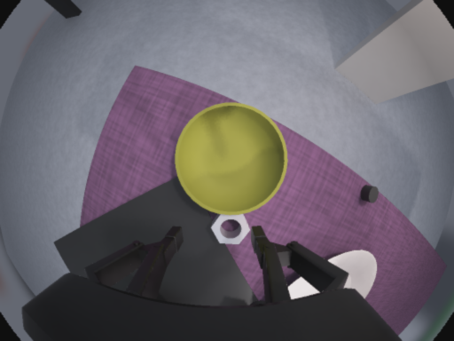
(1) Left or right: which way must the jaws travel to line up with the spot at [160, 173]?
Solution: Left.
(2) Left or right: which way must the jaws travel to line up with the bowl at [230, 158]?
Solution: Right.
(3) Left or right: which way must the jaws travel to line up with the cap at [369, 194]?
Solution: Right.
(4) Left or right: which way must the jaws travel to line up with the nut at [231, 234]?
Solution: Right.
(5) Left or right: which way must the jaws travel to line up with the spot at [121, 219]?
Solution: Left.
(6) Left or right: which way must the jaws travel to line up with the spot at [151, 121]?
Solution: Left.
